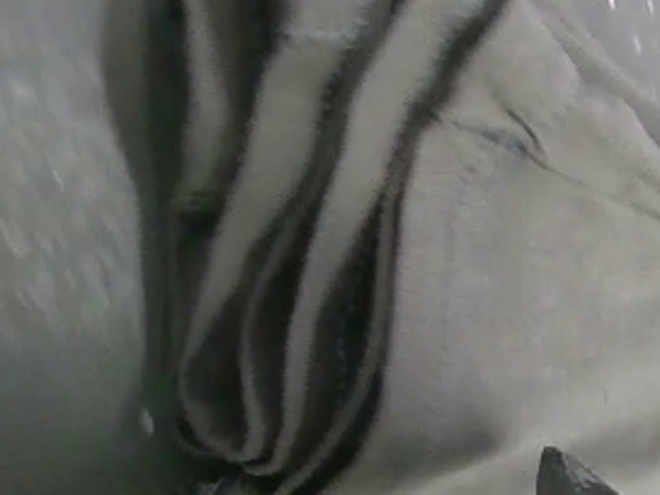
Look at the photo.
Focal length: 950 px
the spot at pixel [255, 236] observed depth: 13.9 cm
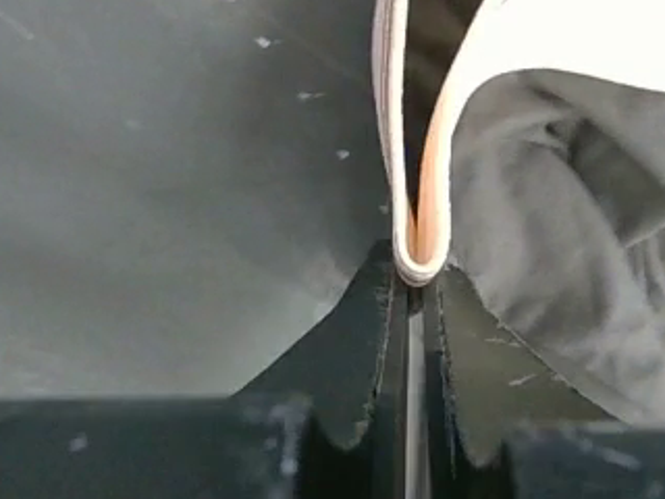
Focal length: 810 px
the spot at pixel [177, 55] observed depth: 15.1 cm
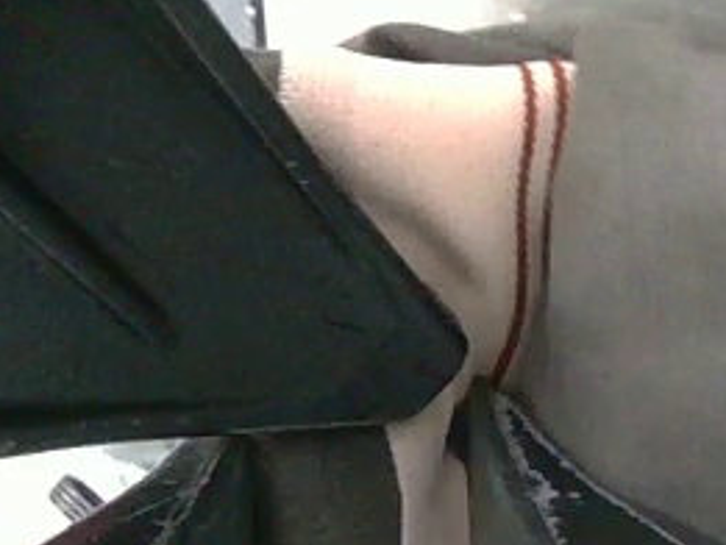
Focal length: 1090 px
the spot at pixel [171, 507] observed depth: 10.0 cm
